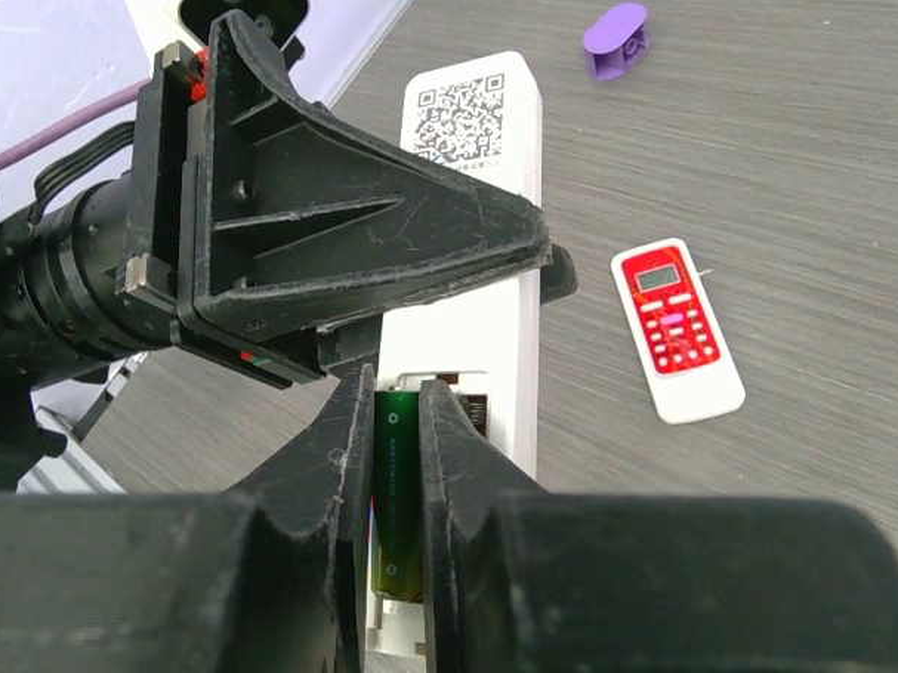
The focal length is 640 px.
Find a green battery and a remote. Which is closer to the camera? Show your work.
Green battery: pixel (395, 568), depth ≈ 12.8 cm
Remote: pixel (682, 351), depth ≈ 42.3 cm
Compare the depths: 12.8 < 42.3
Answer: green battery
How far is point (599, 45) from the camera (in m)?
0.556
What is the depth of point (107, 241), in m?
0.190
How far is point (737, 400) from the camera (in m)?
0.398
